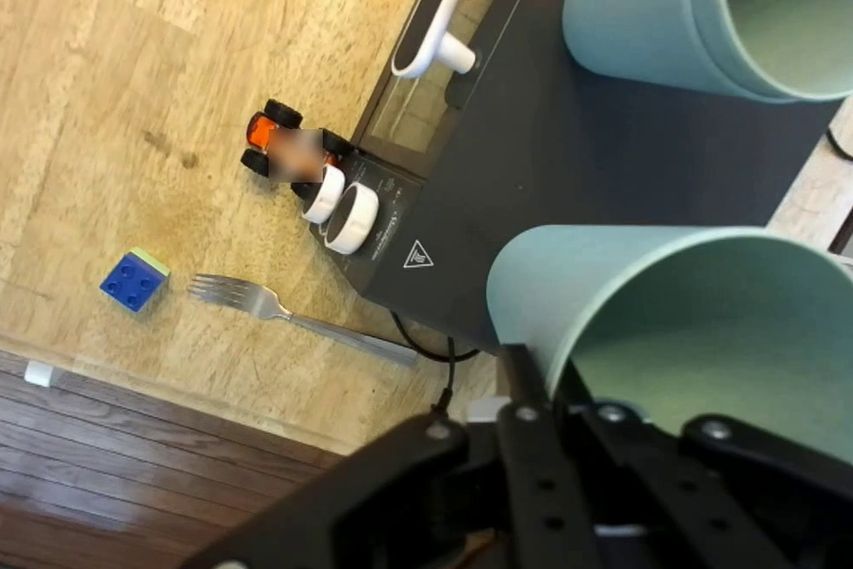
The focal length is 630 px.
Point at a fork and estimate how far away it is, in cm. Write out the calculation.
Pixel: (234, 293)
Endpoints: (192, 280), (416, 352)
Size in pixels = sqrt((416 - 192)^2 + (352 - 280)^2) = 235 px
True size ≈ 20.0 cm
Depth = focal length * true size / size in pixels = 630 * 20.0 / 235 = 53.6 cm
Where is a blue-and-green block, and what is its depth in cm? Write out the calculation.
Pixel: (139, 274)
Endpoints: (118, 301), (152, 257)
Size in pixels = sqrt((152 - 118)^2 + (301 - 257)^2) = 56 px
True size ≈ 4.2 cm
Depth = focal length * true size / size in pixels = 630 * 4.2 / 56 = 47.2 cm
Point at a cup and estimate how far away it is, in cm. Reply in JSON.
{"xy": [766, 50], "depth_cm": 24.6}
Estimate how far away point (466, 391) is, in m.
0.595
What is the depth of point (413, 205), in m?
0.330
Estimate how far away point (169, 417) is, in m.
1.487
